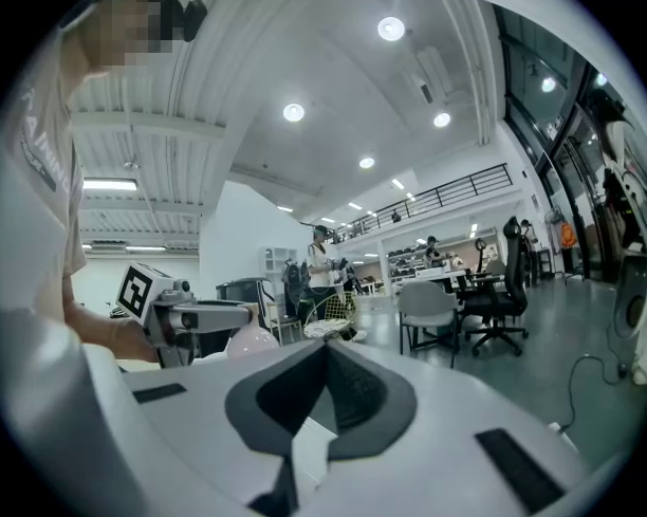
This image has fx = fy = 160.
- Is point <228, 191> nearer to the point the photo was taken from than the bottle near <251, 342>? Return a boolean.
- false
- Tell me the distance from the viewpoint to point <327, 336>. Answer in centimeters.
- Close to 107.7 cm.
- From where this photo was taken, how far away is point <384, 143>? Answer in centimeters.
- About 474.7 cm from the camera.
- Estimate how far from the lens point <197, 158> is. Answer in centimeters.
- 159.0 cm or so.
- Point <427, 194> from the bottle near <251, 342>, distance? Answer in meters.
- 6.681 m or so.
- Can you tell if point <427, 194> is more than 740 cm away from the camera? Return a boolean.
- false
